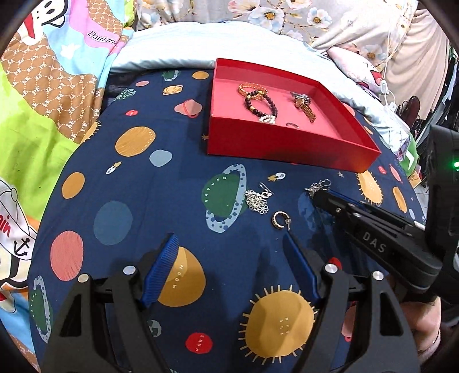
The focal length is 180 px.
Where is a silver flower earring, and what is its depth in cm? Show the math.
Location: (257, 199)
Edge pixels: (258, 193), (259, 213)
Span in pixels = √((259 - 258)² + (213 - 193)²) = 20 px
Real span ≈ 2.0 cm
Depth = focal length × real span / span in pixels = 180 × 2.0 / 20 = 18.0 cm
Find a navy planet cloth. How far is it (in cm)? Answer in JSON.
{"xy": [161, 201], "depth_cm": 15.0}
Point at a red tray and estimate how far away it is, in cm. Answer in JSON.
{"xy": [287, 152], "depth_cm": 18.6}
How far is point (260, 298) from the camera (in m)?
0.116
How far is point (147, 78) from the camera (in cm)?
30.1
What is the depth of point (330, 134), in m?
0.268
